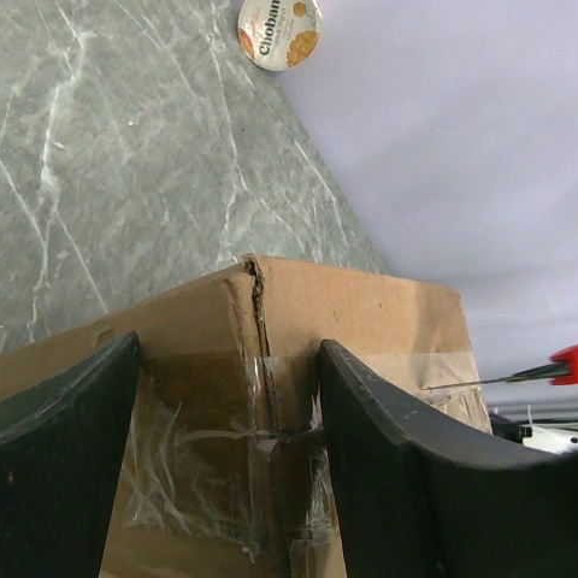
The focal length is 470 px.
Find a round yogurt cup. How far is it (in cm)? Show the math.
Pixel: (281, 17)
Opposite edges: (239, 36), (319, 36)
Span in the image = 319 - 239 = 80 px
True span: about 9.4 cm
Distance = focal length * true span / span in the image = 470 * 9.4 / 80 = 55.2 cm
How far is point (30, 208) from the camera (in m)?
0.316
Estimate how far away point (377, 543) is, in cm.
8.0
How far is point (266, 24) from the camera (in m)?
0.543
